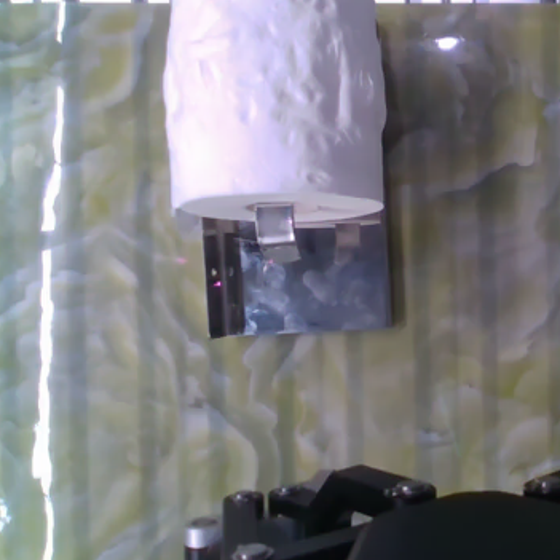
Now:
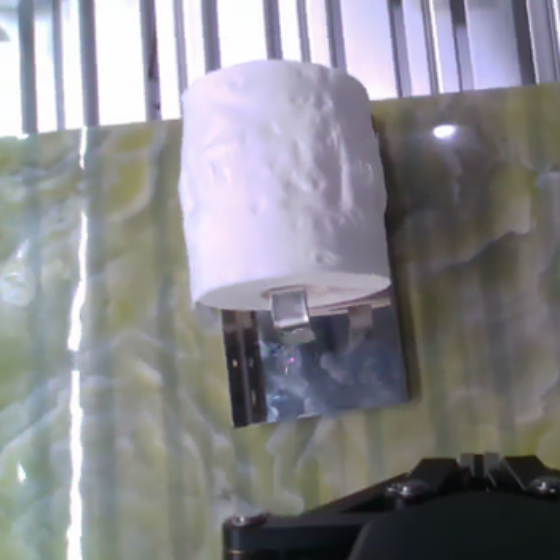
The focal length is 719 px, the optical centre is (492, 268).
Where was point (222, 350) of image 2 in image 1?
[201, 257]
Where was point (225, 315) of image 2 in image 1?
[206, 221]
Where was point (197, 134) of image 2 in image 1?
[186, 26]
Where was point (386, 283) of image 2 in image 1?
[379, 207]
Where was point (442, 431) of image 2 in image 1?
[424, 361]
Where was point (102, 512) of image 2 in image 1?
[71, 410]
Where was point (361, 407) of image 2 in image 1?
[342, 329]
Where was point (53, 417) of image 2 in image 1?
[21, 309]
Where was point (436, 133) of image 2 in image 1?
[443, 47]
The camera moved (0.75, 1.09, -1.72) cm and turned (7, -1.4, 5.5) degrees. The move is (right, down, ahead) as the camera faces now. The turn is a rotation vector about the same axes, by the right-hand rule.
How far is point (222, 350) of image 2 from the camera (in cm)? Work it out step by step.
Same point in image 1: (201, 257)
Lens distortion: small
Corrected for the turn = (201, 257) rotated by (-7, 1.4, -5.5) degrees = (224, 372)
Shift in y = 372 - 350 = 22 px
Pixels from centre = 372 - 268 = 104 px
Depth = (focal length * move down - pixels from centre * move ahead) / shift = (719 * 1.09 - 104 * (-1.72)) / 22 = (783.71 - (-178.88)) / 22 = 962.59 / 22 = 43.8 cm
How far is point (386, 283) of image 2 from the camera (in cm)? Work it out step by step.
Same point in image 1: (379, 207)
Lens distortion: small
Corrected for the turn = (379, 207) rotated by (-7, 1.4, -5.5) degrees = (396, 305)
Shift in y = 305 - 283 = 22 px
Pixels from centre = 305 - 268 = 37 px
Depth = (focal length * move down - pixels from centre * move ahead) / shift = (719 * 1.09 - 37 * (-1.72)) / 22 = (783.71 - (-63.64)) / 22 = 847.35 / 22 = 38.5 cm
